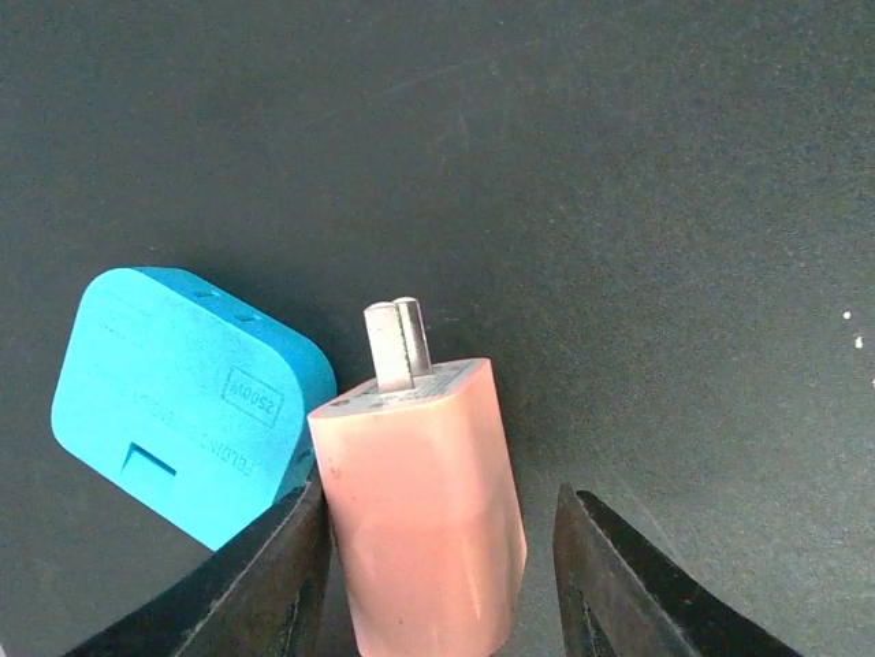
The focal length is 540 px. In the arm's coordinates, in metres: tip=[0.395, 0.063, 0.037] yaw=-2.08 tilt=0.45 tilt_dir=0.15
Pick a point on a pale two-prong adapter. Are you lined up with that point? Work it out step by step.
Pale two-prong adapter: at (412, 445)
Spot straight below the gripper: (441, 515)
Gap right in the image ≈ -0.001 m
Gap up in the image ≈ 0.017 m
Image right, in the arm's axes = (cos(yaw), sin(yaw)) = (cos(-2.08), sin(-2.08)) = (-0.487, -0.873)
Image up, in the arm's axes = (-sin(yaw), cos(yaw)) = (0.873, -0.487)
Move = gap right * image right + gap up * image up = -0.001 * (-0.487, -0.873) + 0.017 * (0.873, -0.487) = (0.015, -0.007) m
Goal = tip + move = (0.395, 0.063) + (0.015, -0.007) = (0.410, 0.056) m
Distance to move = sqrt(0.015^2 + (-0.007)^2) = 0.017 m
Lined up (within 0.02 m)? 0.017 < 0.02, so yes
